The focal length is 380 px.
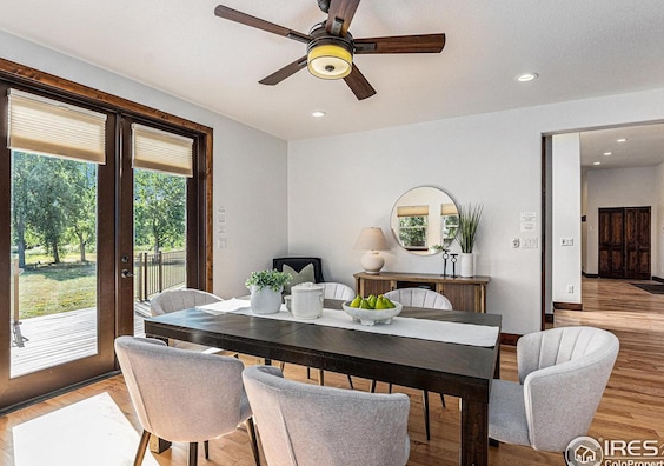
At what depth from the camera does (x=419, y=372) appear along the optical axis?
1.26 m

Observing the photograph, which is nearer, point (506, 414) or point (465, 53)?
point (506, 414)

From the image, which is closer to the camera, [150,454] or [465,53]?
[150,454]

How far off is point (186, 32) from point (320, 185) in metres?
2.73

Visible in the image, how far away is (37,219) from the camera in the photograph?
8.63 feet

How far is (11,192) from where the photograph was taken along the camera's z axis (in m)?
2.48

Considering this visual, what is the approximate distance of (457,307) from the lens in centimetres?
375

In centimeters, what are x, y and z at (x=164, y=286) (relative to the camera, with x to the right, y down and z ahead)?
(-155, 50, 346)

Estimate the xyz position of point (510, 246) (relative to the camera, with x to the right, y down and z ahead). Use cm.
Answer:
(186, 14, 391)

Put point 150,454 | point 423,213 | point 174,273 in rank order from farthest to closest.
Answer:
1. point 423,213
2. point 174,273
3. point 150,454

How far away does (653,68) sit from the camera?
2.93 metres

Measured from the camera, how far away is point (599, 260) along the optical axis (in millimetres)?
9469

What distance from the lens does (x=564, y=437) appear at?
1337mm

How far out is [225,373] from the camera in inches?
54.6

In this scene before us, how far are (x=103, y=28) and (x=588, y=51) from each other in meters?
3.20

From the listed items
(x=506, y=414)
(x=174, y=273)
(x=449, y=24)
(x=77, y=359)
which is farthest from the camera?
(x=174, y=273)

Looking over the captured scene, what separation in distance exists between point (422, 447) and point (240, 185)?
126 inches

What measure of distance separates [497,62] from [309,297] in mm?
2244

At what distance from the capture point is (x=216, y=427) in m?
1.44

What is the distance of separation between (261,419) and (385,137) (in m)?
3.94

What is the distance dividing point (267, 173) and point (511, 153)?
2783 mm

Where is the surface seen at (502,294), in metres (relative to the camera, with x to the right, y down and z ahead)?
(1.79, 0.65, 3.92)

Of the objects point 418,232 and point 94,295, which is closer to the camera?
point 94,295
